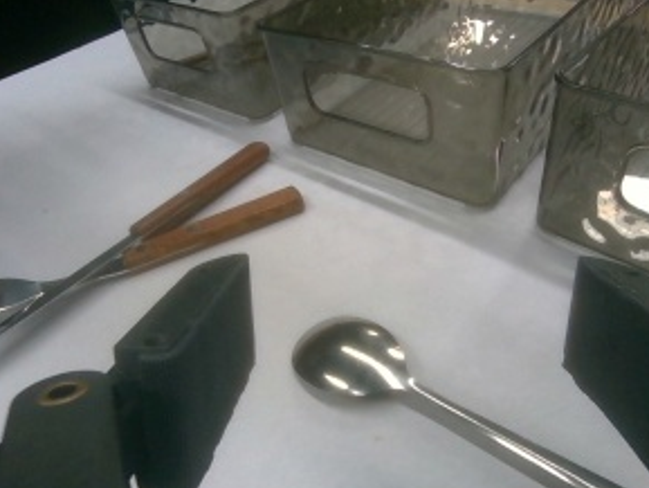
What's the z-distance of the spoon at <355, 360> from the camera (millimetres)? around 200 millimetres
I'd like the distance from the camera to the surface at <465, 235>. Use millimetres. around 241 millimetres
Which of the surface at <362, 232> and the surface at <510, 475> is at the front, depth-wise? the surface at <510, 475>
